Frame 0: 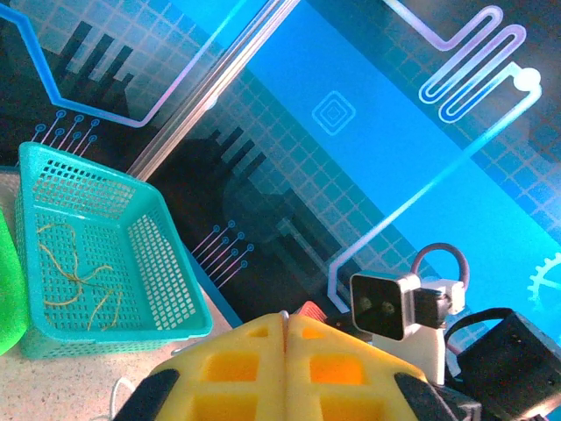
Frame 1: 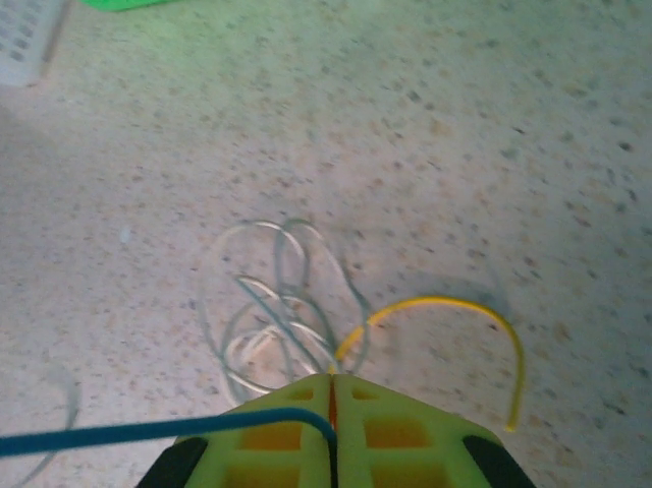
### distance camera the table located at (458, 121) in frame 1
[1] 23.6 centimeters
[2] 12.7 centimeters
2

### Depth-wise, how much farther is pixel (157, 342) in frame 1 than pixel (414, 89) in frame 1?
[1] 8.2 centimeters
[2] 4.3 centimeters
2

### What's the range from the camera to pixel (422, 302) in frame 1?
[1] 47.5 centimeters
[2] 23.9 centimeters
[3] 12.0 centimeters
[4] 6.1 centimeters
3

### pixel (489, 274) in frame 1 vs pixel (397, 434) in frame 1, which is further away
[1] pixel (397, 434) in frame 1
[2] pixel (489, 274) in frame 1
2

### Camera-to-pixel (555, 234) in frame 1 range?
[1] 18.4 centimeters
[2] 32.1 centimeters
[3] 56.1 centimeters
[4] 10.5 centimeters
4

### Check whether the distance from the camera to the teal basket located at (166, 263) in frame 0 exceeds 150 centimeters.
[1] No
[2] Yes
1

